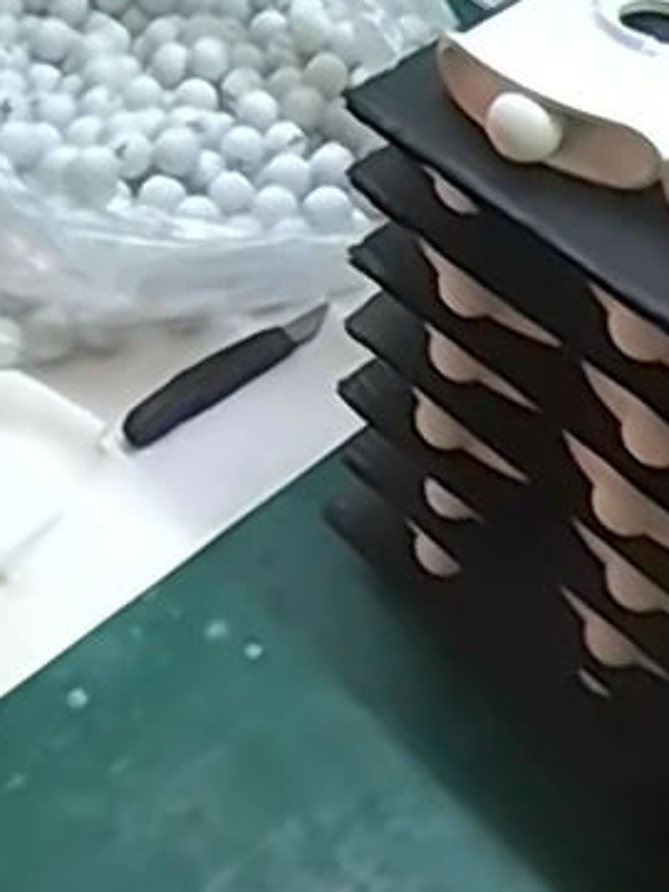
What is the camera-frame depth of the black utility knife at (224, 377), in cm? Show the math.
Edges: (122, 435), (328, 308)
Actual span parallel to the image plane ≈ 8.0 cm
Apparent span = √((328 - 122)² + (435 - 308)²) = 242 px
Focal length ≈ 1510 px
Distance = focal length · actual span / apparent span = 1510 · 8.0 / 242 = 49.9 cm
